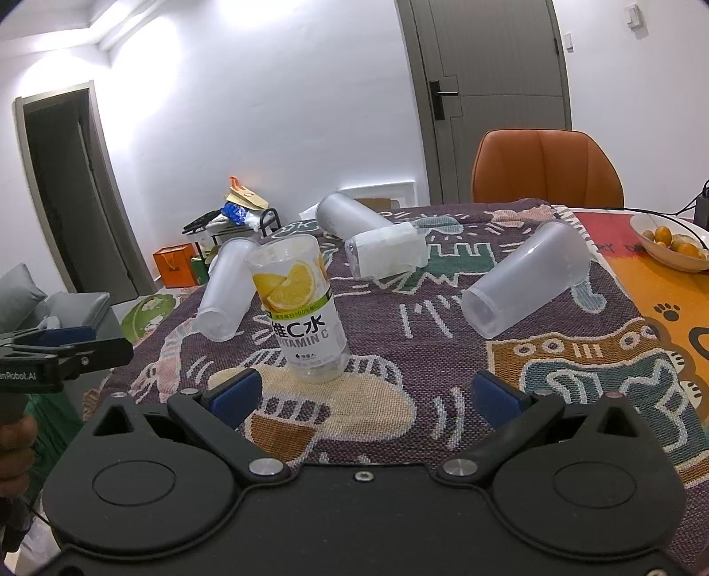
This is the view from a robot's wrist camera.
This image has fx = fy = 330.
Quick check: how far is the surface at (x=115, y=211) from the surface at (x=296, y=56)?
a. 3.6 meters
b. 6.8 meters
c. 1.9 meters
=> c
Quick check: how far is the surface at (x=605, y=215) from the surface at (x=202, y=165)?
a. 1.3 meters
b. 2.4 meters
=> b
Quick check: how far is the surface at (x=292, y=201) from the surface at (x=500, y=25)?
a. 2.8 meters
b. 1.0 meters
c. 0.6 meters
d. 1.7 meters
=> d
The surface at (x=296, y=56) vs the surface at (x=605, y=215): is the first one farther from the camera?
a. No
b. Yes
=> b
